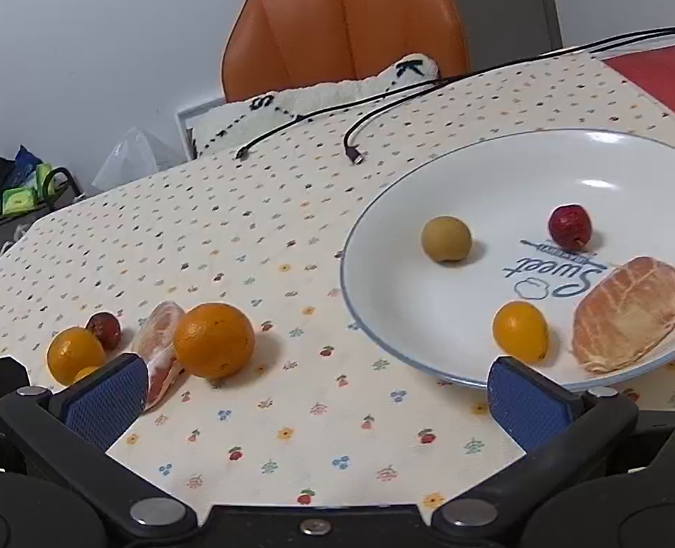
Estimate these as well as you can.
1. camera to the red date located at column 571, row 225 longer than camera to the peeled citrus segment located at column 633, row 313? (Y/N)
Y
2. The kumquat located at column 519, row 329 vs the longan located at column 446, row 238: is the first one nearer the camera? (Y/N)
Y
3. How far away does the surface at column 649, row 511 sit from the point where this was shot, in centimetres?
5.4 cm
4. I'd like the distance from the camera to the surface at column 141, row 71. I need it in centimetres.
165.8 cm
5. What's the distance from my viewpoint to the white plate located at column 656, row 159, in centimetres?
26.0 cm
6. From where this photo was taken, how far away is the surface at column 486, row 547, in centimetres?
5.4 cm
